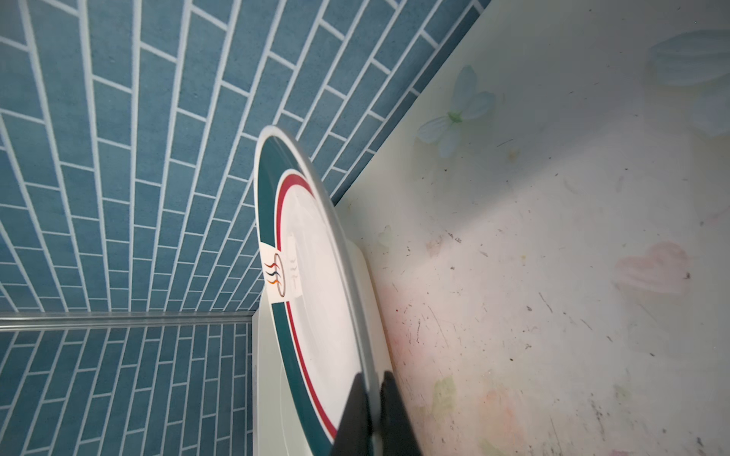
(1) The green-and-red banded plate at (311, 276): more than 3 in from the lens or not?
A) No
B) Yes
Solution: B) Yes
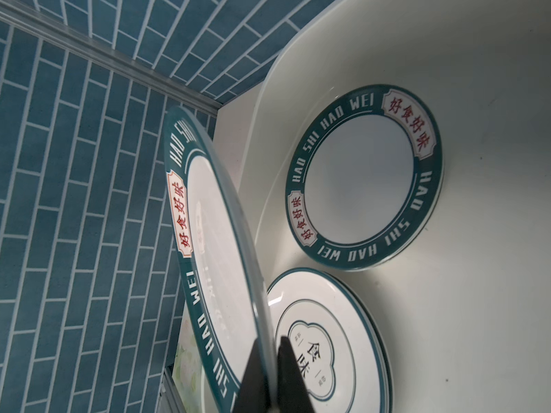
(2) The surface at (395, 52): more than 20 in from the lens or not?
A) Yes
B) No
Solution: B) No
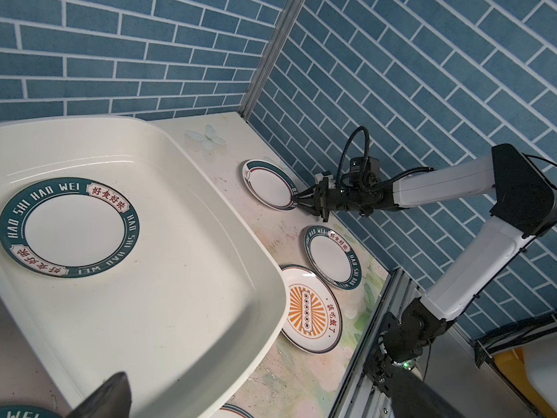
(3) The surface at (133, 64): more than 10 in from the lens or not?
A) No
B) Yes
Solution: B) Yes
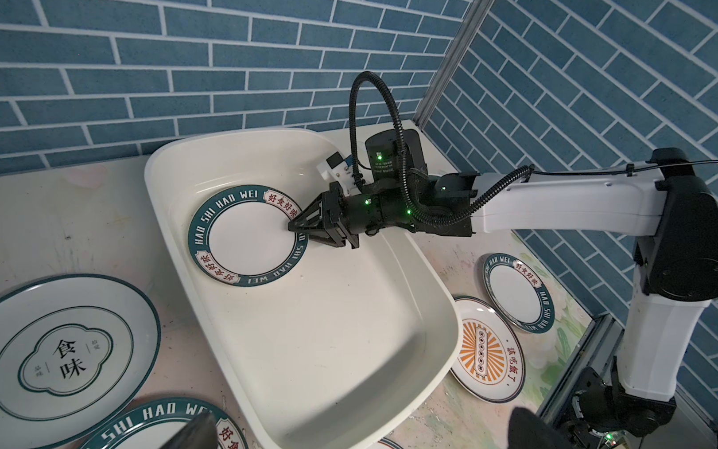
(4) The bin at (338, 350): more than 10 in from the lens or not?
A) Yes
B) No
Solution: A) Yes
